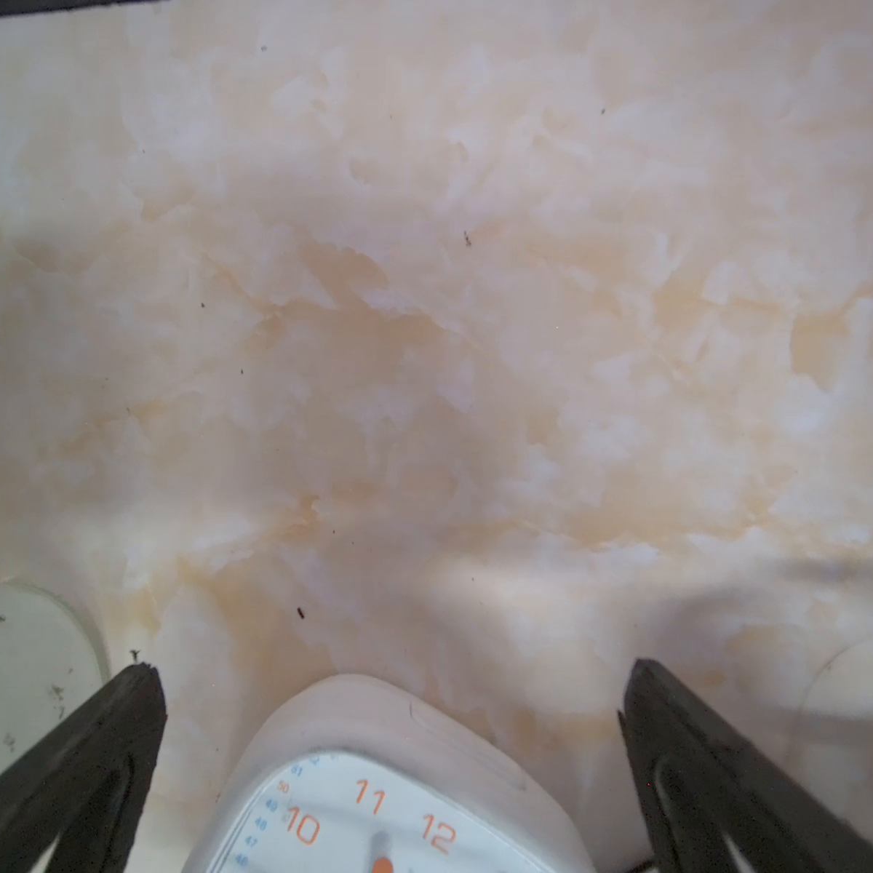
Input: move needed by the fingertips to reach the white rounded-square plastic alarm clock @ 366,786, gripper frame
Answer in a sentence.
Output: It needs 0.1 inches left, 0.7 inches down and 0.3 inches back.
